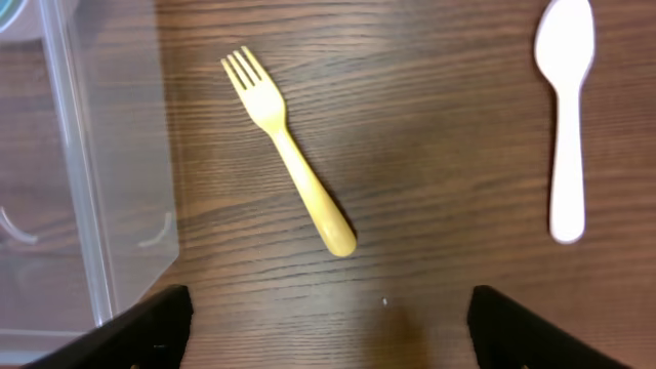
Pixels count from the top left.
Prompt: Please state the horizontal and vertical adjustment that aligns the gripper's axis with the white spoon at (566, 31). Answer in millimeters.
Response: right by 142 mm, then up by 72 mm

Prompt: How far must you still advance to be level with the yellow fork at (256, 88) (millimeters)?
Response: about 158 mm

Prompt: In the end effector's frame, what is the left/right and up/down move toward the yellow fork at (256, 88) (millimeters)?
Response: left by 47 mm, then up by 36 mm

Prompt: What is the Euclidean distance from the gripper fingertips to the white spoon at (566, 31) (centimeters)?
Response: about 21.6 cm

